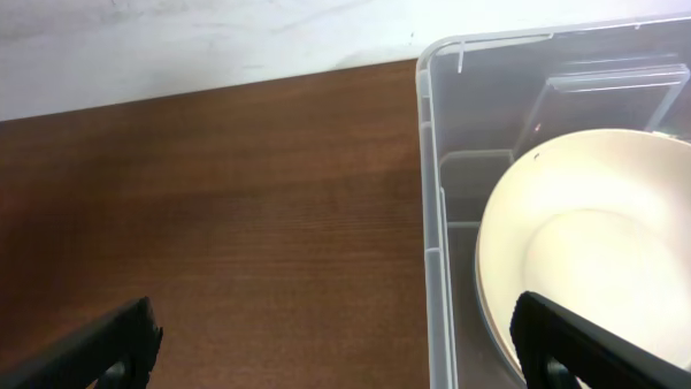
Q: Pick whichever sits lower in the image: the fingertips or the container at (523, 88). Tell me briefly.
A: In the image, the fingertips appear lower than the container at (523, 88).
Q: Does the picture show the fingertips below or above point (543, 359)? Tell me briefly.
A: In the picture, the fingertips are above point (543, 359).
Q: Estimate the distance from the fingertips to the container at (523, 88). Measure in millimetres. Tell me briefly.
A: roughly 256 mm
